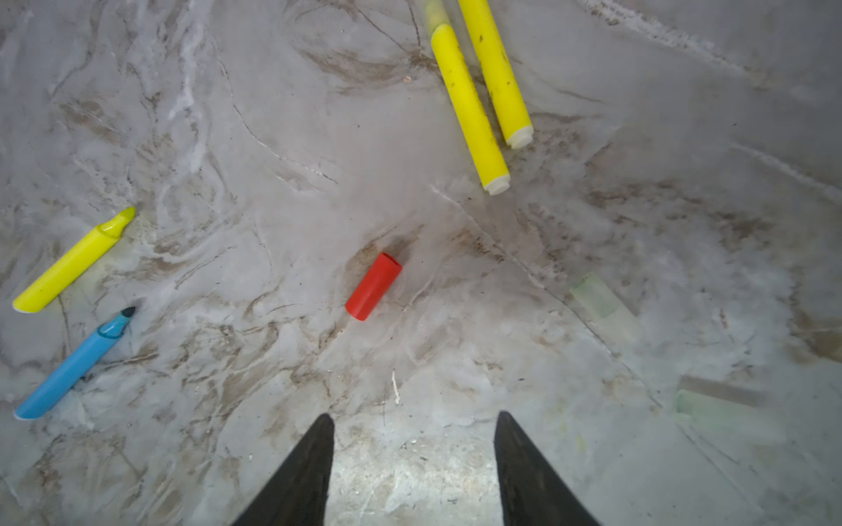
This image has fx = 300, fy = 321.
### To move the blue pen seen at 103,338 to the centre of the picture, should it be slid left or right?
right

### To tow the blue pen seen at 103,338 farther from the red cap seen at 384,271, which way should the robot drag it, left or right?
left

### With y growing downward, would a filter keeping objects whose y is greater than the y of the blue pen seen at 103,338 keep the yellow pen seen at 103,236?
no

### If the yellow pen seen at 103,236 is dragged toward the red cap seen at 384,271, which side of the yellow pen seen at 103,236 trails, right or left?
left

